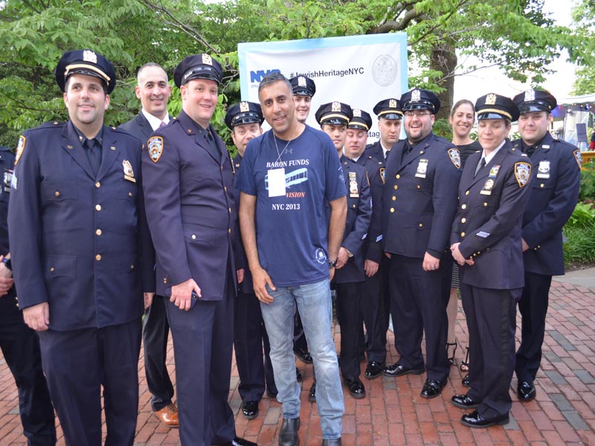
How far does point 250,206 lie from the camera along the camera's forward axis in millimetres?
2969

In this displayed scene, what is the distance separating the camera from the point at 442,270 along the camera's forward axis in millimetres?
3783

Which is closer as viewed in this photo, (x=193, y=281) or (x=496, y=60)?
(x=193, y=281)

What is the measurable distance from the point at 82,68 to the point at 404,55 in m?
3.87

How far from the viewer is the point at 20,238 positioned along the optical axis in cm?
233

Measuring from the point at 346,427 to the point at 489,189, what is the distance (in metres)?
1.94

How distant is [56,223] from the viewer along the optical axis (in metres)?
2.41

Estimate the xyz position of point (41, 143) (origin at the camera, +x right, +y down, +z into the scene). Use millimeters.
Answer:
(-1319, -411, 2430)

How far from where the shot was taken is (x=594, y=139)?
15.3 meters

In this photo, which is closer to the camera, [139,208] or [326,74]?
[139,208]

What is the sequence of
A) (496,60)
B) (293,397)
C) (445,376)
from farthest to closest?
(496,60), (445,376), (293,397)

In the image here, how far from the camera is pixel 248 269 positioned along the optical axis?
324 cm

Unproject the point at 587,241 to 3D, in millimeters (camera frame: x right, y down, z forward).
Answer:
(4662, 293, 7598)

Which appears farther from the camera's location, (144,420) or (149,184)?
(144,420)

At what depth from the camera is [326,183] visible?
2.96 meters

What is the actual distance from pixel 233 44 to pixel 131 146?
5446 millimetres

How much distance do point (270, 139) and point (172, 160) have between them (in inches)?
26.6

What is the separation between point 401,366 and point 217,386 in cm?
180

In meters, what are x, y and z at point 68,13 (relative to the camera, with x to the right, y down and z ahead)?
(-2.62, -2.40, 5.41)

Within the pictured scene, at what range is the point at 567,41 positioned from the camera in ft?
23.7

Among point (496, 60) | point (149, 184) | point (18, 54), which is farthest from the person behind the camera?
point (496, 60)

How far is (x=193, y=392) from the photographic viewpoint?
8.85ft

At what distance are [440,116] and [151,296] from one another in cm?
850
